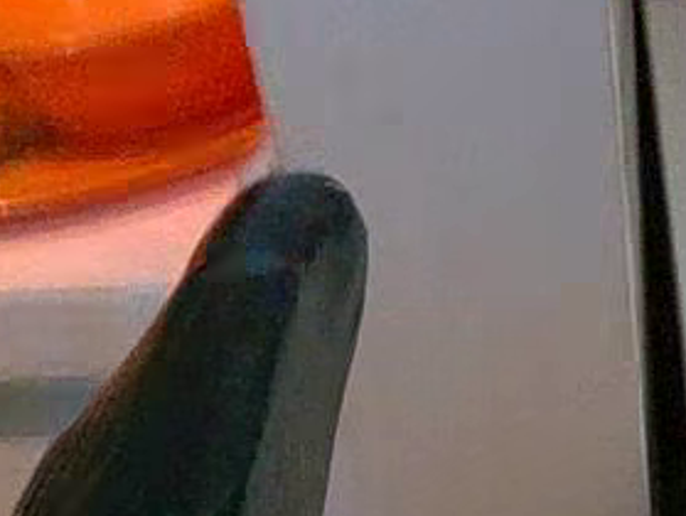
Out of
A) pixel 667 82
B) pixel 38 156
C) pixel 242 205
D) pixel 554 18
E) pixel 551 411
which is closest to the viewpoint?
pixel 242 205

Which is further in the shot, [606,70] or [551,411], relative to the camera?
[551,411]

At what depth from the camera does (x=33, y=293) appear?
0.322 meters

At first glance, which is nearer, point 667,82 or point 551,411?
point 551,411

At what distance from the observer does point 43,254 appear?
334 mm

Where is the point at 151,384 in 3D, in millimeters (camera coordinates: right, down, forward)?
(-12, 8, 70)

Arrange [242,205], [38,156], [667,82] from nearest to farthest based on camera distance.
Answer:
[242,205], [38,156], [667,82]

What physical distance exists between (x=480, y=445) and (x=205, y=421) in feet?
0.810

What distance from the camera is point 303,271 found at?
0.081m

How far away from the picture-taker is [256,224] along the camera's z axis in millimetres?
88

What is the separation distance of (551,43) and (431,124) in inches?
1.50

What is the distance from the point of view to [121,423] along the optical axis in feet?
0.222

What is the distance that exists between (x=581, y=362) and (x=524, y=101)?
0.081 metres

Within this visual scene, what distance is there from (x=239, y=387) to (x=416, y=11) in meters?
0.183

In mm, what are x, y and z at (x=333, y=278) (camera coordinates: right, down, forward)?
(-1, 2, 92)

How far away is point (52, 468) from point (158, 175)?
0.956 feet

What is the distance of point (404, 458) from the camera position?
0.314m

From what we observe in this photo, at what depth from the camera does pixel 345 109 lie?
0.256m

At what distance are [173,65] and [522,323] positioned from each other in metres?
0.175

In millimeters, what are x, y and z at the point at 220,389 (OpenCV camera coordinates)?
(-8, 8, 69)

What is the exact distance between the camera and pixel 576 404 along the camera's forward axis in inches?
11.32

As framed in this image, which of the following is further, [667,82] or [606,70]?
[667,82]

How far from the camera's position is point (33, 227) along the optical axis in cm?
35.3
